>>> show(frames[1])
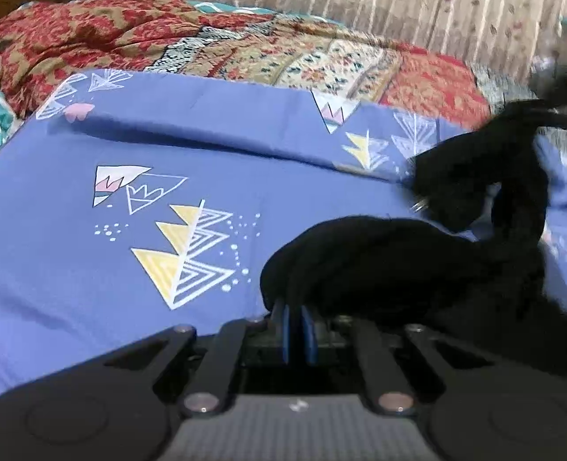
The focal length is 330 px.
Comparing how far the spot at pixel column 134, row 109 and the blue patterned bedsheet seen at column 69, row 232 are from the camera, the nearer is the blue patterned bedsheet seen at column 69, row 232.
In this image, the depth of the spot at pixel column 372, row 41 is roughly 80 centimetres.
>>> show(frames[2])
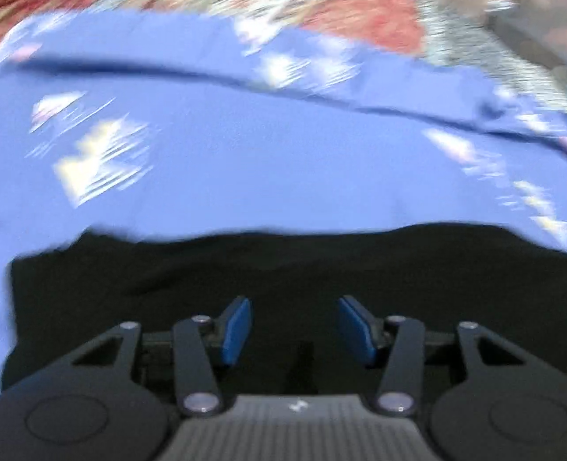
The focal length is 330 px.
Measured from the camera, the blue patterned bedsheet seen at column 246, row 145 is 36 centimetres away.
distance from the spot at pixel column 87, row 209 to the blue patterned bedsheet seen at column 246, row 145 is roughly 18 centimetres
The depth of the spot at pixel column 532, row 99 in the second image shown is 58 centimetres.
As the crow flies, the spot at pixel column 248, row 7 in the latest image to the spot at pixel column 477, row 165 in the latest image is 47 centimetres.
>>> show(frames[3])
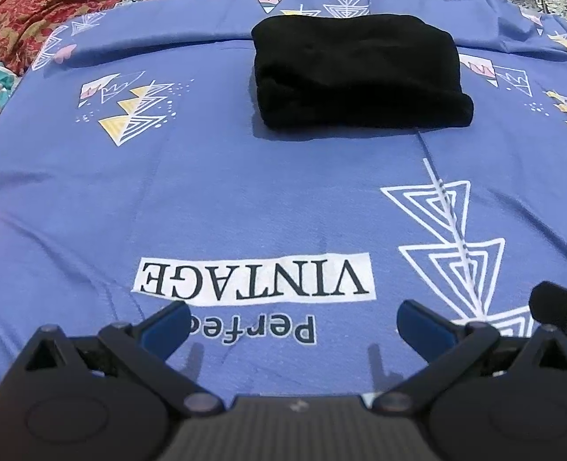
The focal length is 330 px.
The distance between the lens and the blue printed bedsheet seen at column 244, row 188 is 27 centimetres.
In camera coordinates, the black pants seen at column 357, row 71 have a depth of 26 centimetres.
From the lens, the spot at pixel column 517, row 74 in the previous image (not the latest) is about 63 centimetres away.
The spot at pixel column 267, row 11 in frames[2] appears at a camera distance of 49 centimetres.
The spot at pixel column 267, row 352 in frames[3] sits 19 centimetres from the camera.
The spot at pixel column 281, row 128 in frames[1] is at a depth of 47 centimetres.
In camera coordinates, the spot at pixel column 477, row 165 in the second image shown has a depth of 43 centimetres.
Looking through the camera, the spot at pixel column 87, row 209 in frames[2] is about 25 centimetres away.
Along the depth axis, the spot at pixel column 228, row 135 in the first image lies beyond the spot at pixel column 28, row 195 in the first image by 14 centimetres.
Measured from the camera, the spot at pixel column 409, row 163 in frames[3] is 27 centimetres away.
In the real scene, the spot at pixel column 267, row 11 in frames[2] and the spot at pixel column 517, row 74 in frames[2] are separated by 66 centimetres, point to point.
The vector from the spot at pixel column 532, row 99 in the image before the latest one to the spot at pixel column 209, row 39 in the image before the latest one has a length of 73 centimetres.
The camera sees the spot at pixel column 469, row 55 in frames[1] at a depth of 108 centimetres.
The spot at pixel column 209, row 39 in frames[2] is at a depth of 46 centimetres.
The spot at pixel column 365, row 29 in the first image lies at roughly 107 centimetres from the camera.
